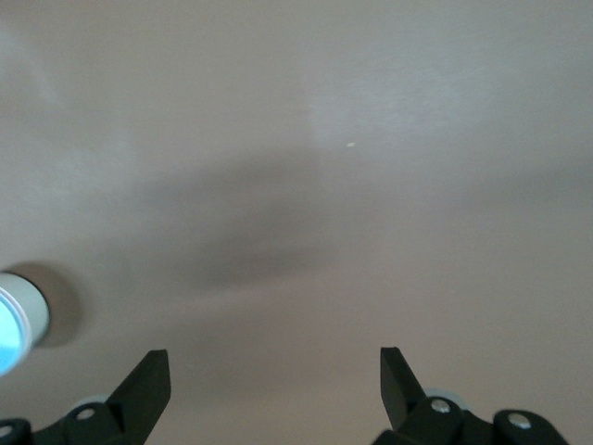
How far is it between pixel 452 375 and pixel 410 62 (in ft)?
1.200

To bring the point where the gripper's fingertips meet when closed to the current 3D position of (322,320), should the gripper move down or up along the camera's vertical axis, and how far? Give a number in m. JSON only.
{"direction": "down", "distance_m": 0.057}

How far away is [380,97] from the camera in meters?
0.374

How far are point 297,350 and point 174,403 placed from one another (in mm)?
188

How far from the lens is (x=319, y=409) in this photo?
0.463 meters

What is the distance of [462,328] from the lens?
0.423 meters

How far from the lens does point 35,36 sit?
0.385m

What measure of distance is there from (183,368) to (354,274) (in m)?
0.255

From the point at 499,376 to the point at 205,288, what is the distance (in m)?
0.375

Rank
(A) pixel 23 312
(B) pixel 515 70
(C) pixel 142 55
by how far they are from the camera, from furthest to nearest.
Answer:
1. (A) pixel 23 312
2. (C) pixel 142 55
3. (B) pixel 515 70

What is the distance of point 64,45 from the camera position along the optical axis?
38.5 centimetres

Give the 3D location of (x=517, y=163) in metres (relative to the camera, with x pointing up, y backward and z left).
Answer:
(0.064, -0.376, -0.231)

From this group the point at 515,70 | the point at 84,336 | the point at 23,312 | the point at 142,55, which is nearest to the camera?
the point at 515,70

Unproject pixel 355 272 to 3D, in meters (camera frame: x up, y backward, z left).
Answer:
(-0.056, -0.418, -0.066)

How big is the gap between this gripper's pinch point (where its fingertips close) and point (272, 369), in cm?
31.8

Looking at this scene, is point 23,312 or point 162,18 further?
point 23,312

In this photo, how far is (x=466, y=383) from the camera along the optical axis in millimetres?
438

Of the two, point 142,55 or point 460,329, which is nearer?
point 142,55

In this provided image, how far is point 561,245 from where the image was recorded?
15.40 inches

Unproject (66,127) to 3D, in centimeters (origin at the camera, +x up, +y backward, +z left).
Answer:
(11.0, -40.5, 26.5)

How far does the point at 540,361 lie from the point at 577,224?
0.168 meters

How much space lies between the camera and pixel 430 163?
0.384 m

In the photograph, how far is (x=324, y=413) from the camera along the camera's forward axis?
46.4 cm

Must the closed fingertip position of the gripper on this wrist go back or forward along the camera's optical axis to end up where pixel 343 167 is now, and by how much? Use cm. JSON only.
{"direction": "forward", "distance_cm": 22.9}

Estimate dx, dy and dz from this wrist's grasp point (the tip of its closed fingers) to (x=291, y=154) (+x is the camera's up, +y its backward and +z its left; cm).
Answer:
(13.6, -23.0, -0.3)

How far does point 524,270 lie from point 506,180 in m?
0.106

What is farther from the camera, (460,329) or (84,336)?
(84,336)
